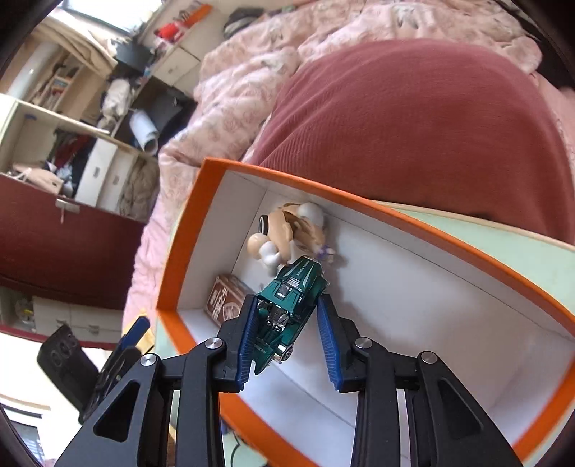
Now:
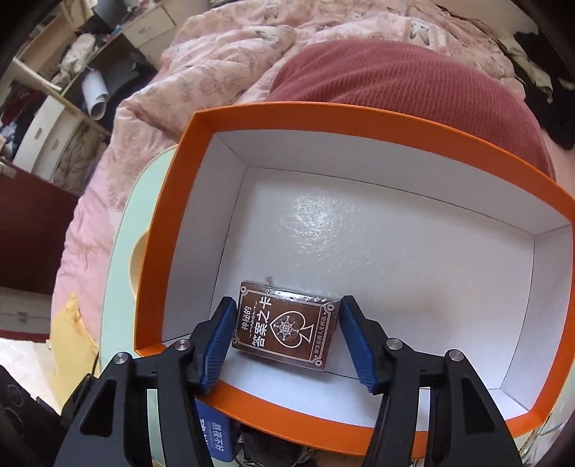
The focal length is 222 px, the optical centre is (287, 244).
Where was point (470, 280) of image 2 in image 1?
[425, 298]
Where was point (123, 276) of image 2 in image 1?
hidden
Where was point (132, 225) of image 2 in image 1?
hidden
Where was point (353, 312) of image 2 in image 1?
on the gripper
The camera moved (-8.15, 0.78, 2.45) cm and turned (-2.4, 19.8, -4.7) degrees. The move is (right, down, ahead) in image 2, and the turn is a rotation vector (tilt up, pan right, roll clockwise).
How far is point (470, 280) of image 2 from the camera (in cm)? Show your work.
Same point in image 1: (425, 298)
Lens distortion: too large to triangulate
Depth ≈ 10.5 cm
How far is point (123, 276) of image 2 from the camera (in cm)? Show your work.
Same point in image 1: hidden, so can't triangulate
Depth ≈ 18.5 cm
